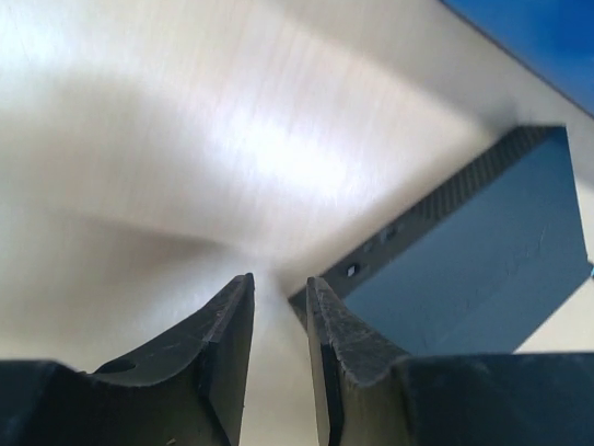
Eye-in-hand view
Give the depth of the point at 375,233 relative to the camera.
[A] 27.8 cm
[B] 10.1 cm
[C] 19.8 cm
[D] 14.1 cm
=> [C]
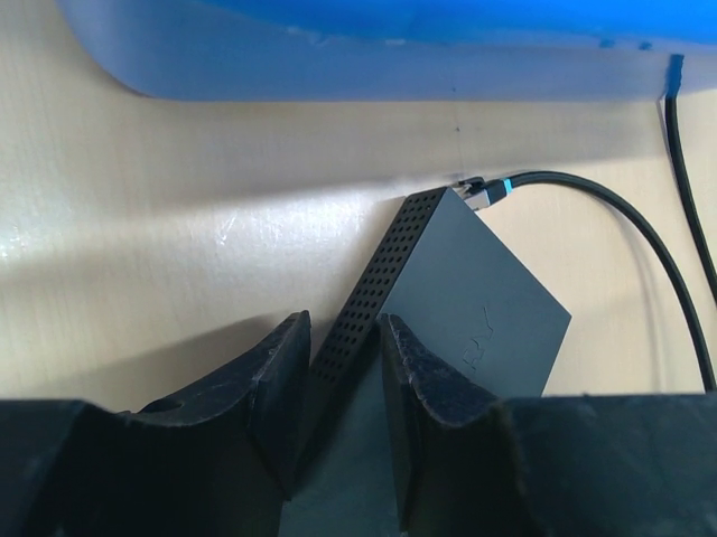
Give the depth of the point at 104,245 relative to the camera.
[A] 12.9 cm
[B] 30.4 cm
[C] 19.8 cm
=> [A]
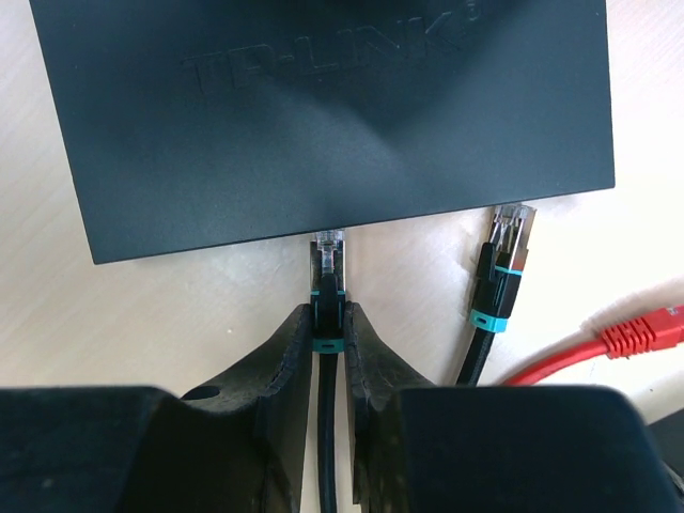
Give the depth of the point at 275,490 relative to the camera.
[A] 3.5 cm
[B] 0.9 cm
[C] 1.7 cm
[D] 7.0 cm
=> [D]
